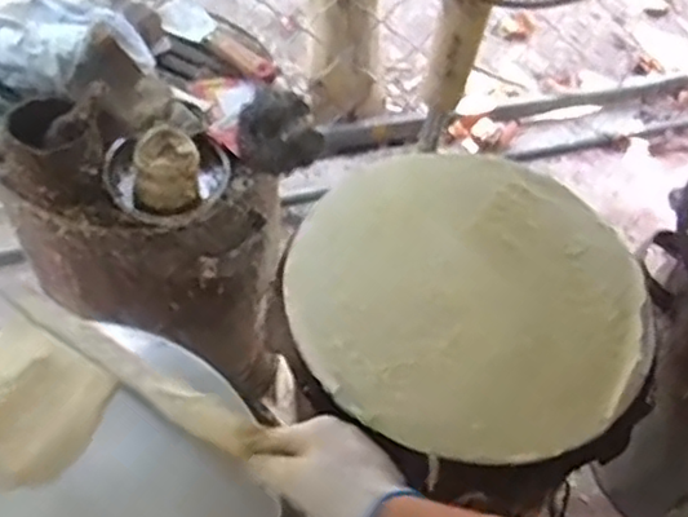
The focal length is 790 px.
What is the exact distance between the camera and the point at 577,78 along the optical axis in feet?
7.544

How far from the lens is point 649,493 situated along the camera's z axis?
107.1 cm

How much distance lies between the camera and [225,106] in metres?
0.994

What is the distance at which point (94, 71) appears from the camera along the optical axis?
3.039 feet

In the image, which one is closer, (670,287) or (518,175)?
(518,175)

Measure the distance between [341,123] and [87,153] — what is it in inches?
49.25

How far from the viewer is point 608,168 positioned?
2.078 m

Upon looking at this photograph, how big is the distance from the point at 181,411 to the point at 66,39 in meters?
0.500

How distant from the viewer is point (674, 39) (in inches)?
103.46

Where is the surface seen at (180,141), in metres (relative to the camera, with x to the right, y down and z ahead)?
(-0.177, -0.126, 0.862)

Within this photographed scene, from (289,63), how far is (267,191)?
1.499m

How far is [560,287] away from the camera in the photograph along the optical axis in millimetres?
816

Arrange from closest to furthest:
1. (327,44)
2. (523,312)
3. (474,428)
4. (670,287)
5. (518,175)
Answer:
1. (474,428)
2. (523,312)
3. (518,175)
4. (670,287)
5. (327,44)

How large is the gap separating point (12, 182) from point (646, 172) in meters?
1.660

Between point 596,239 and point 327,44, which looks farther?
point 327,44

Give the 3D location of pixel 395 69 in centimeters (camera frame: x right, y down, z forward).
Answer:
(15.5, -56.6, 236.4)

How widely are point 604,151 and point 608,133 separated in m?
0.074

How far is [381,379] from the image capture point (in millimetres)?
740

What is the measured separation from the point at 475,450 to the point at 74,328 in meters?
0.388

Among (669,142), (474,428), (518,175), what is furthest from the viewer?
(669,142)

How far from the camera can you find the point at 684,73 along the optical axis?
2490mm

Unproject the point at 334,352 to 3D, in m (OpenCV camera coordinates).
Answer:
(-0.008, 0.089, 0.754)
